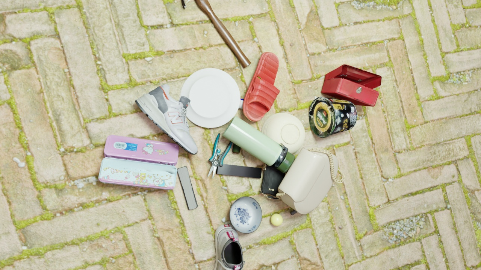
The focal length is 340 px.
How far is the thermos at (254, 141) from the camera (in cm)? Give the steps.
Edge pixels: (228, 126), (291, 165)
Real span across the line of sight ≈ 22.9 cm
Span in the image = √((291 - 228)² + (165 - 126)²) = 74 px
Depth = focal length · real span / span in the image = 340 · 22.9 / 74 = 105.2 cm
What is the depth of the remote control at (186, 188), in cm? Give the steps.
Edge pixels: (181, 167), (193, 209)
Real span across the line of sight ≈ 13.7 cm
Span in the image = √((193 - 181)² + (209 - 167)²) = 44 px
Depth = focal length · real span / span in the image = 340 · 13.7 / 44 = 105.9 cm
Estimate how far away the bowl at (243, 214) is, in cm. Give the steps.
Edge pixels: (245, 196), (245, 233)
Real span across the line of sight ≈ 11.8 cm
Span in the image = 233 - 196 = 37 px
Depth = focal length · real span / span in the image = 340 · 11.8 / 37 = 108.4 cm
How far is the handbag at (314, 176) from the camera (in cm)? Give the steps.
Edge pixels: (330, 152), (291, 208)
Real span across the line of sight ≈ 21.4 cm
Span in the image = √((330 - 291)² + (208 - 152)²) = 68 px
Depth = focal length · real span / span in the image = 340 · 21.4 / 68 = 107.0 cm
